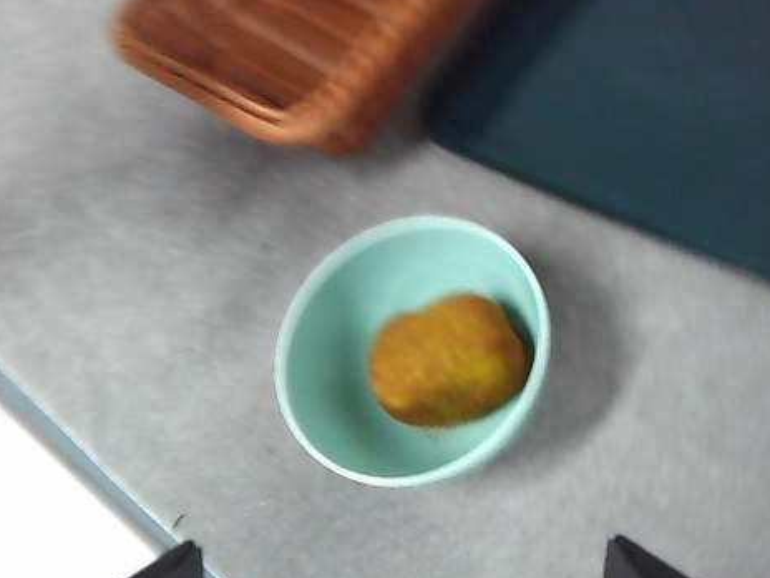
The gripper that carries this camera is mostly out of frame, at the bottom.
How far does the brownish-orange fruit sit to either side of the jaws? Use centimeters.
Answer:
Something like 1.8 cm to the right.
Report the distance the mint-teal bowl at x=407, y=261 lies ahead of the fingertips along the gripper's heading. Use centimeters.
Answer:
23.7 cm along the approach axis.
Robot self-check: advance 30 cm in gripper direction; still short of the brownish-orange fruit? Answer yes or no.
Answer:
no
